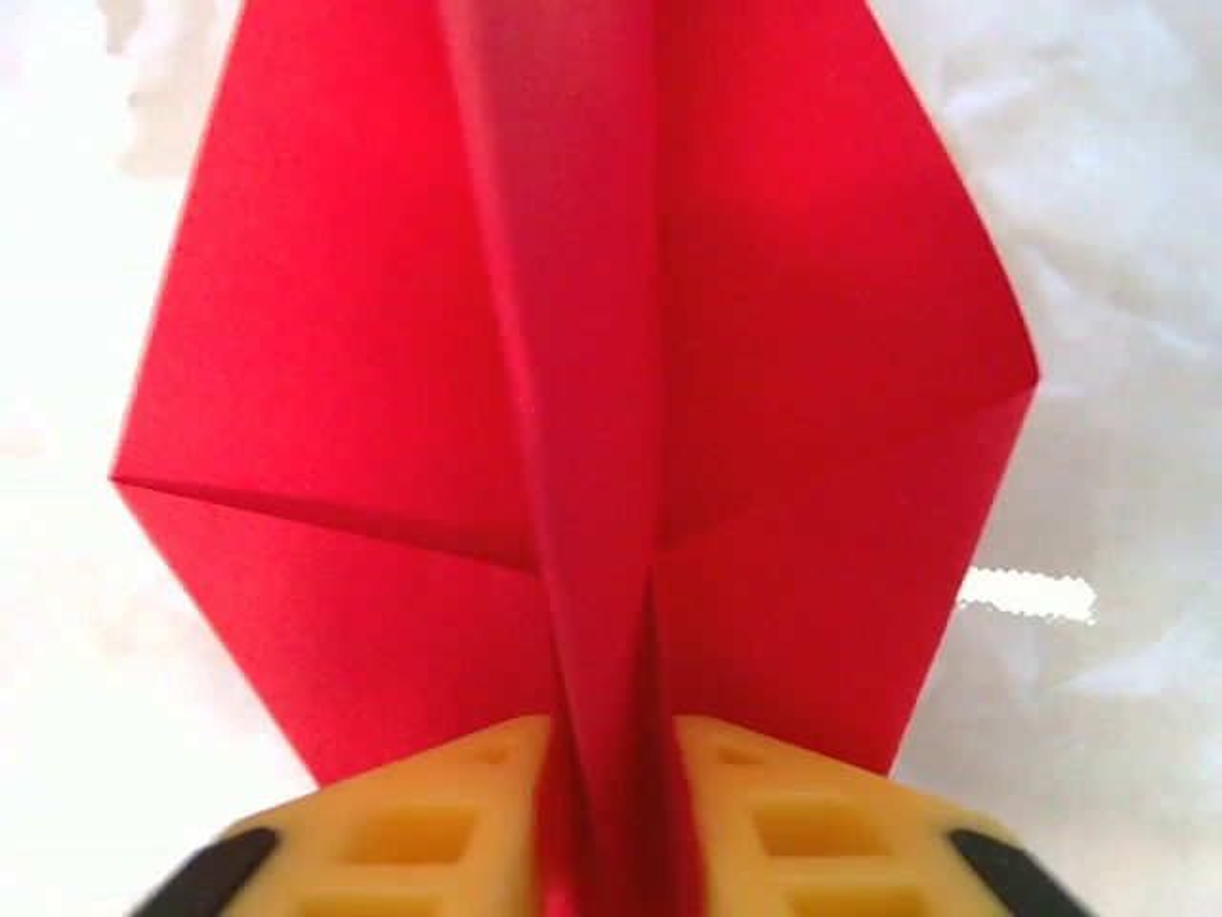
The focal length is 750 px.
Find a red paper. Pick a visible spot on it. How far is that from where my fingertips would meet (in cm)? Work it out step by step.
Where the fingertips would meet: pixel (616, 750), depth ≈ 9.3 cm
Red paper: pixel (587, 377), depth ≈ 9.1 cm
Forward = object depth - fingertip depth = 9.1 - 9.3 = -0.2 cm
Right of the fingertips ≈ -0.4 cm
Down from the fingertips ≈ -4.6 cm
Straight-line distance = √(forward² + right² + down²) = √((-0.2)² + (-0.4)² + (-4.6)²) = 4.6 cm
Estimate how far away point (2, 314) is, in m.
0.107
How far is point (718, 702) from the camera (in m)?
0.095
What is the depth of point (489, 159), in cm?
8.9
